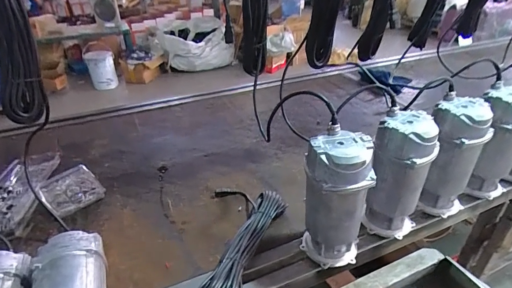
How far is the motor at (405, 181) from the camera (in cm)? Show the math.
Opposite edges: (412, 110), (393, 237)
True span ≈ 30.6 cm
Apparent span = sqrt((412 - 393)^2 + (237 - 110)^2) = 128 px
Focal length ≈ 320 px
Distance from the camera = focal length * true span / apparent span = 320 * 30.6 / 128 = 76.5 cm
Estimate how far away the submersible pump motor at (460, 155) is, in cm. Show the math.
Opposite edges: (463, 97), (444, 218)
True span ≈ 31.3 cm
Apparent span = sqrt((463 - 444)^2 + (218 - 97)^2) = 122 px
Distance from the camera = focal length * true span / apparent span = 320 * 31.3 / 122 = 82.1 cm
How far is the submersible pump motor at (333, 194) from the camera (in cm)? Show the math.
Opposite edges: (338, 123), (331, 267)
True span ≈ 31.6 cm
Apparent span = sqrt((338 - 331)^2 + (267 - 123)^2) = 144 px
Distance from the camera = focal length * true span / apparent span = 320 * 31.6 / 144 = 70.2 cm
